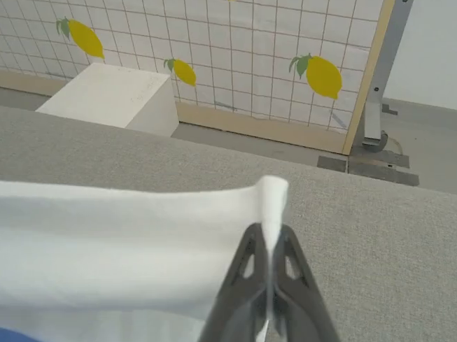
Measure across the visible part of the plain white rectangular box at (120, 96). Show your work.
True size: about 26.7 cm
Opposite edges: (64, 86), (175, 107)
Size in the image = sqrt((175 - 64)^2 + (107 - 86)^2) = 113 px
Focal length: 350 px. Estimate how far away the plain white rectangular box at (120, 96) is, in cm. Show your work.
Depth = focal length * true size / size in the image = 350 * 26.7 / 113 = 82.7 cm
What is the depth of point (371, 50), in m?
0.692
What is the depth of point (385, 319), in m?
0.233
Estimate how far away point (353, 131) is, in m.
0.836
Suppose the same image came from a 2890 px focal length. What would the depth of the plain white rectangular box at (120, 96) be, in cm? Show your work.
Depth = focal length * true size / size in the image = 2890 * 26.7 / 113 = 682.9 cm
